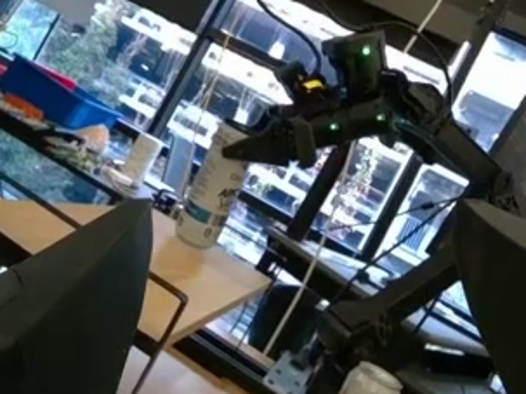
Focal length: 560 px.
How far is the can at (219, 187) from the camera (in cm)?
68.4
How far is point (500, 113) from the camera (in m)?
3.268
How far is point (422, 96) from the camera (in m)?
0.696
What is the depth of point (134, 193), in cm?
220.6
